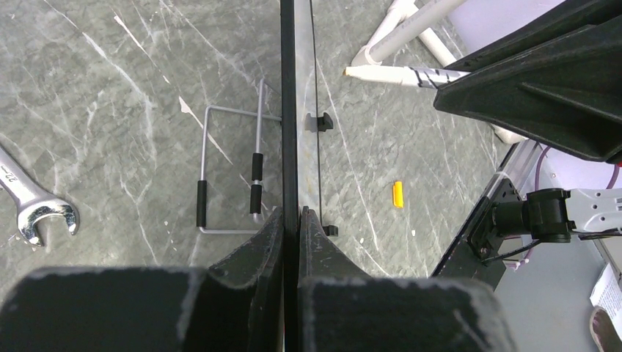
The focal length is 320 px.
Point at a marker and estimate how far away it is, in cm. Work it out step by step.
Pixel: (407, 76)
Endpoints: (343, 72), (454, 80)
Apparent size = √((454 - 343)² + (80 - 72)²) = 111 px
Real size ≈ 5.6 cm
Depth = focal length · real size / apparent size = 320 · 5.6 / 111 = 16.1 cm
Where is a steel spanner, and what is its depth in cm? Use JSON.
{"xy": [39, 204], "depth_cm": 28.4}
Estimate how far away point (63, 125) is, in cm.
31.1
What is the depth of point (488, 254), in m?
0.58
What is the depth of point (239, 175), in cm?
39.1
